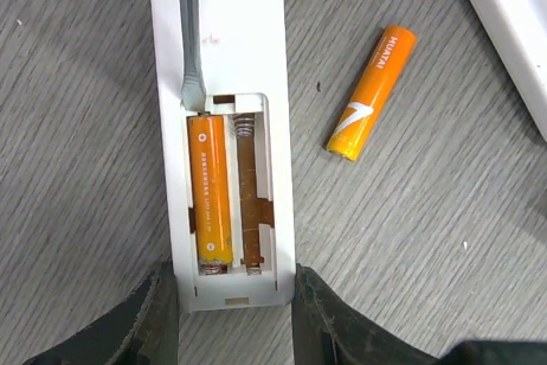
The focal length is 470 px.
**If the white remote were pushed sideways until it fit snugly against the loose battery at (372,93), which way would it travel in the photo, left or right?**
right

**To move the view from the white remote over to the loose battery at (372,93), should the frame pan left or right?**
right

